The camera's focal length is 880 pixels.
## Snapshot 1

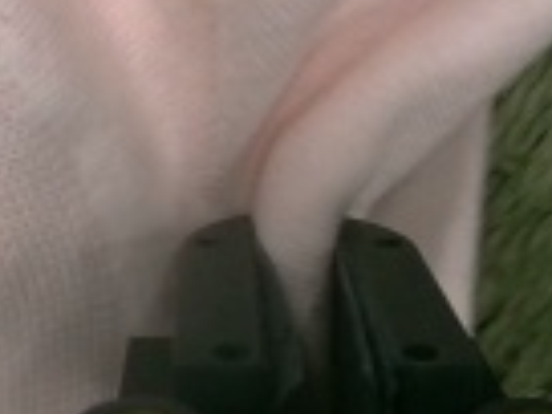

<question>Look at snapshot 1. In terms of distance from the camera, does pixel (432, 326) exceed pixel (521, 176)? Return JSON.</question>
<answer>{"result": false}</answer>
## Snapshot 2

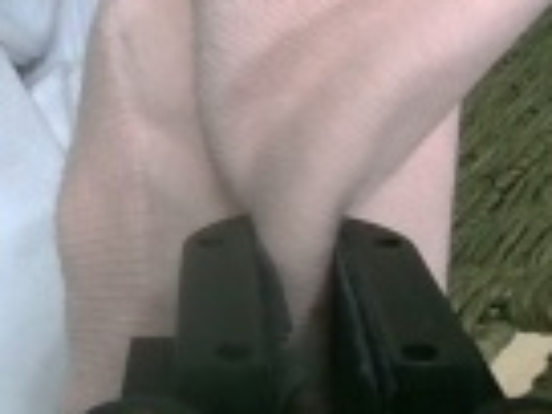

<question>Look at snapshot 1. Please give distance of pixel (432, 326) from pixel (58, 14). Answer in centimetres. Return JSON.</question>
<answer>{"result_cm": 4.7}</answer>
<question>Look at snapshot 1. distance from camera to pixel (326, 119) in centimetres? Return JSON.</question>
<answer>{"result_cm": 9.9}</answer>
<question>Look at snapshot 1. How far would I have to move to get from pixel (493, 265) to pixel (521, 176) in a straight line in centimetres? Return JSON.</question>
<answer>{"result_cm": 1.5}</answer>
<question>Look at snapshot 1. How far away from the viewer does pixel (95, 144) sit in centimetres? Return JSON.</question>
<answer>{"result_cm": 9.0}</answer>
